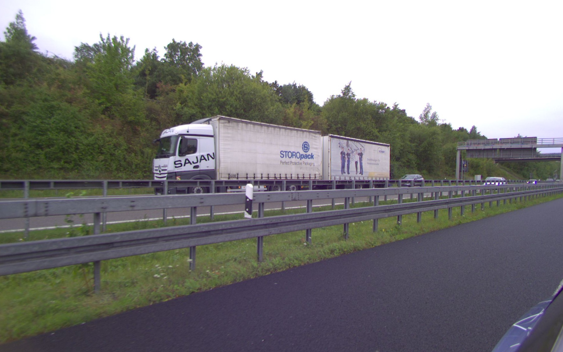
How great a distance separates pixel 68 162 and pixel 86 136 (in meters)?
2.34

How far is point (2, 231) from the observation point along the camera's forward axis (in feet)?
20.0

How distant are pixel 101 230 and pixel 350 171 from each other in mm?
18088

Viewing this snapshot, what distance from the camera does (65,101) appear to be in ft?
78.8

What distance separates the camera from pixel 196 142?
1441cm

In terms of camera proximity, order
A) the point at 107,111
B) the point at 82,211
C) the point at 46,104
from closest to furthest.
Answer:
the point at 82,211 < the point at 46,104 < the point at 107,111

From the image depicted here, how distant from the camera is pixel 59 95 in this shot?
2357 cm

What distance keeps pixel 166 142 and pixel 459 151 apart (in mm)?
62921

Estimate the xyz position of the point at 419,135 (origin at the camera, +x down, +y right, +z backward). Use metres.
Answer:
(-7.71, 27.37, -60.04)

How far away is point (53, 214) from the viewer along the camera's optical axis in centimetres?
349

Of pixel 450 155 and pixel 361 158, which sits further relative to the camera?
pixel 450 155

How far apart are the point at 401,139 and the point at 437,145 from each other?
14727mm

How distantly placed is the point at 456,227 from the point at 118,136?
25.5 meters

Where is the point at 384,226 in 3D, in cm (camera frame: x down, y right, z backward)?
(144, 308, -902)

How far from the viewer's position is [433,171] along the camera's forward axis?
60.8 m

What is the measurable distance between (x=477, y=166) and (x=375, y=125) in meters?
48.7

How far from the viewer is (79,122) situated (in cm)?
2301

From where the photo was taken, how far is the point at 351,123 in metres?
48.2

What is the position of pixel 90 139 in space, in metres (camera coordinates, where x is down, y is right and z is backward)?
(-2.70, -14.57, -22.96)

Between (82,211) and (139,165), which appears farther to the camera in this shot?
(139,165)

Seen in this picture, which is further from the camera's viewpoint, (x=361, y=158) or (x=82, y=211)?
(x=361, y=158)

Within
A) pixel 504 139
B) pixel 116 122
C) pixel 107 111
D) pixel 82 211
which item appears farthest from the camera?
pixel 504 139

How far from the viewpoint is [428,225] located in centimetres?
908
